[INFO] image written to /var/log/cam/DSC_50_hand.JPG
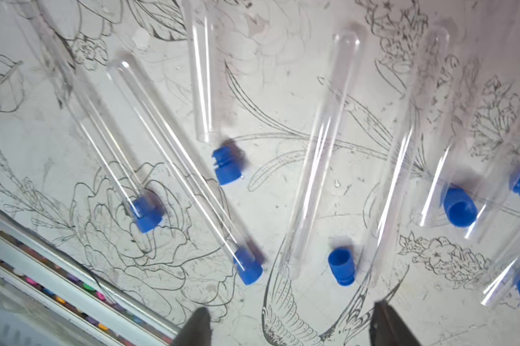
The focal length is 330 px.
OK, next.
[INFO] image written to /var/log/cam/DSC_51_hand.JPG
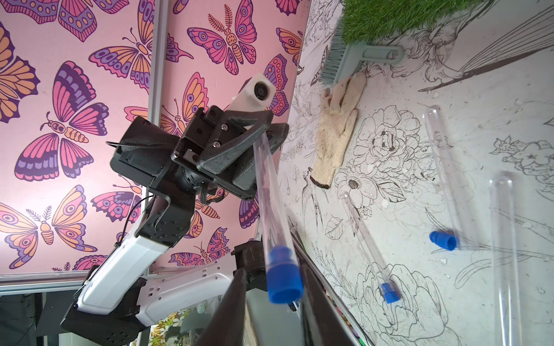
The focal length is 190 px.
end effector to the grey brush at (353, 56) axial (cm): 36
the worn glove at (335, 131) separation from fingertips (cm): 33
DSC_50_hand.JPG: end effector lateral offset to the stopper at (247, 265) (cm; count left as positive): 3
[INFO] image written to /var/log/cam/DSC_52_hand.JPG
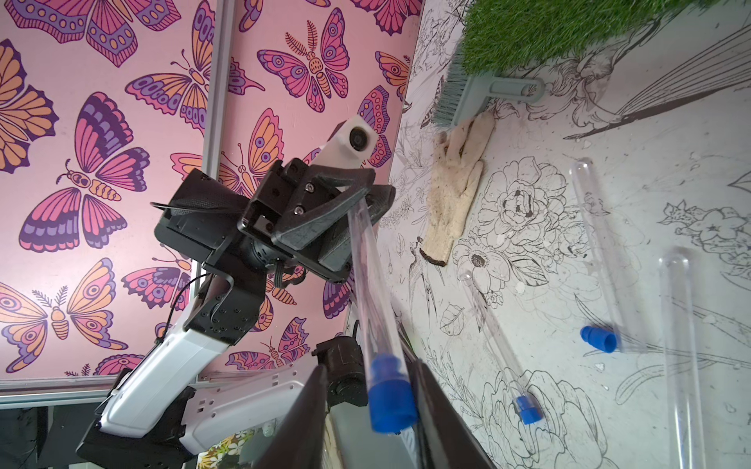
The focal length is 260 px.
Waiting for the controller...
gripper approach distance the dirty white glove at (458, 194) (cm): 30
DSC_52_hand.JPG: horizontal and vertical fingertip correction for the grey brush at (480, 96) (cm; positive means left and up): (-15, 8)
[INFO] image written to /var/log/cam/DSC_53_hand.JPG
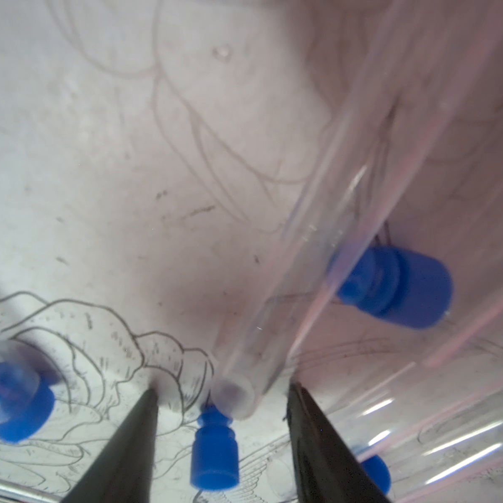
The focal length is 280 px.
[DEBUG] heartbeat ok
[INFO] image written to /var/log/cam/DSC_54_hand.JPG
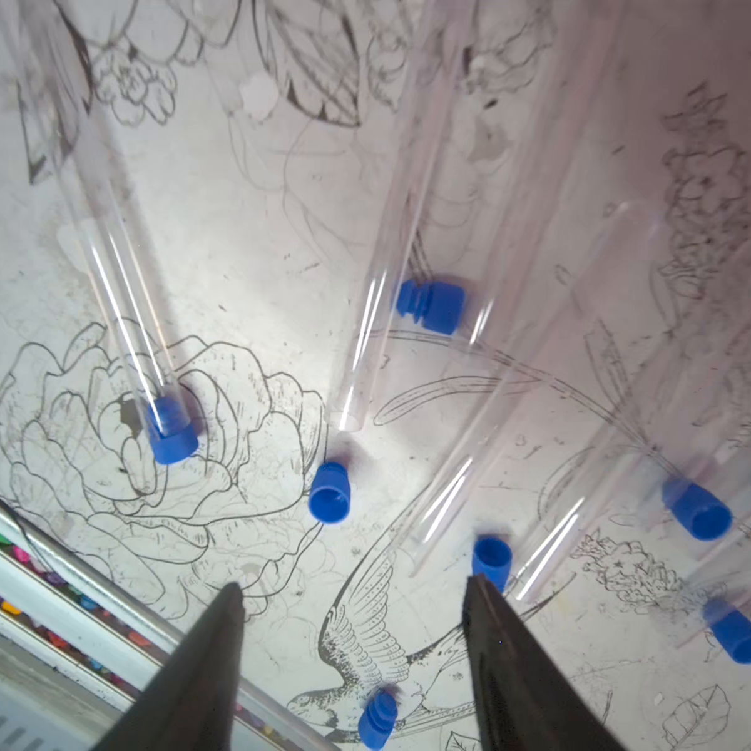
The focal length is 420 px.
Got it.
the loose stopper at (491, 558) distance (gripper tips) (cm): 10
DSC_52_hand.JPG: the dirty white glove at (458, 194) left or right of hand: right
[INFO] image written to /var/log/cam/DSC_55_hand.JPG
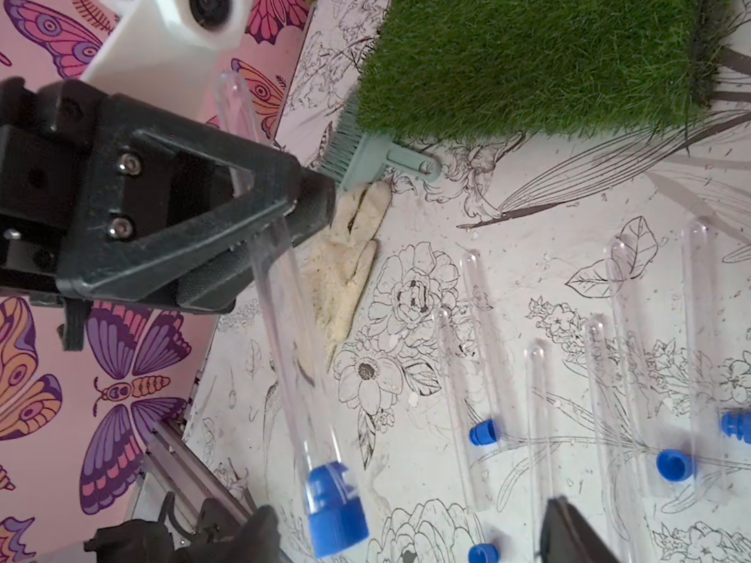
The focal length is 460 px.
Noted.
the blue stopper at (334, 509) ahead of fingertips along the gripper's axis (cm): 2
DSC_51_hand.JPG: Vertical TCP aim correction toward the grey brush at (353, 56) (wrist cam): up
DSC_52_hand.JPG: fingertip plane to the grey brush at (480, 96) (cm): 34
